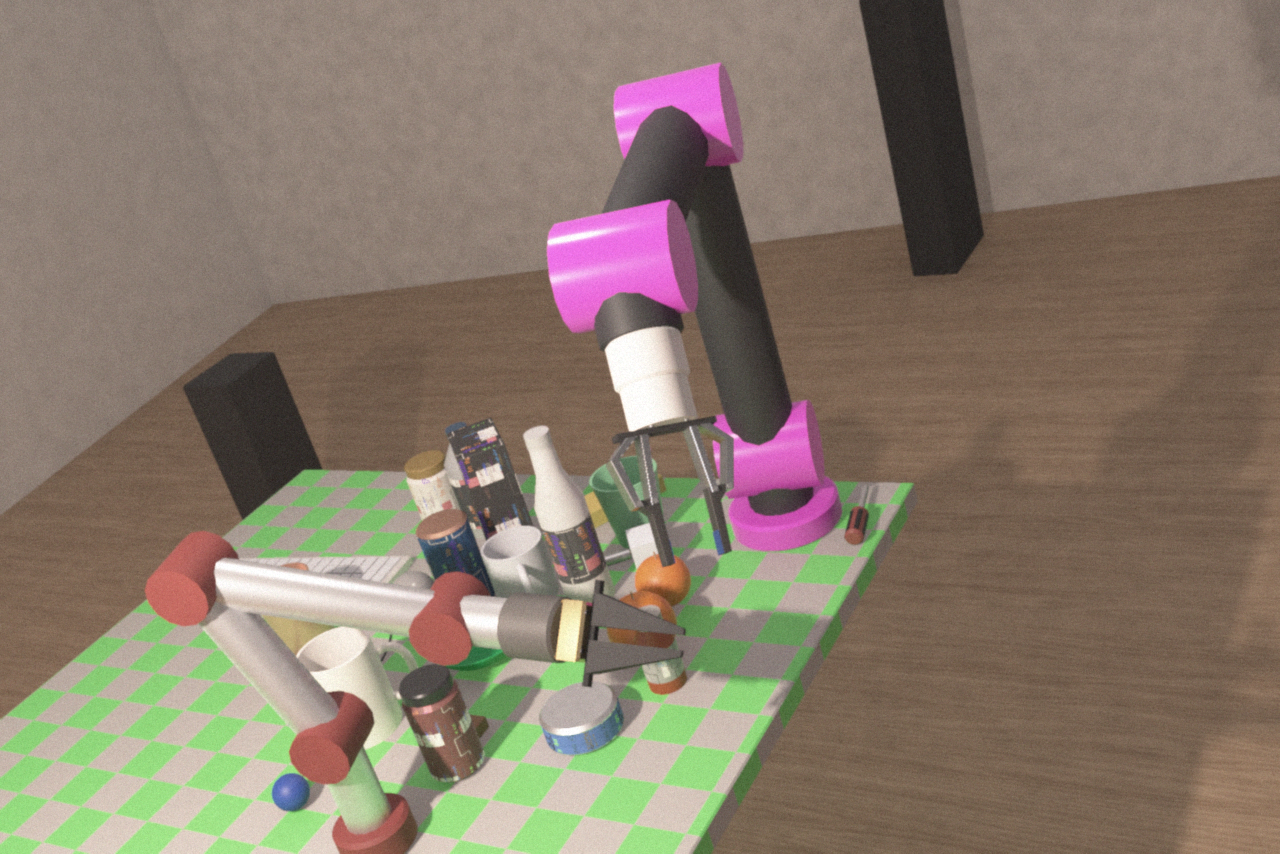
How far is the screwdriver located at (857, 521) from me, looking through this camera, in m?
approximately 1.68 meters
How far do you reckon the screwdriver located at (857, 521) is from the bottle located at (566, 522), in m?
approximately 0.34 meters
From the spot at pixel (759, 240), how far is the jar located at (441, 723), in m?
approximately 3.60 meters
So how far is the spot at pixel (370, 826) from the spot at pixel (400, 307), in m?
approximately 4.03 meters
How far is the bottle located at (566, 522) from where the picture was taken, in m?
approximately 1.65 meters
Can you tell me which is farther away, the spot at pixel (759, 240) or the ball located at (290, 792)?
the spot at pixel (759, 240)
What's the distance to the spot at pixel (440, 570) from the camera position, in m?
approximately 1.74 meters
Report the depth value at the jar located at (441, 723). I need it in m.
approximately 1.44 meters
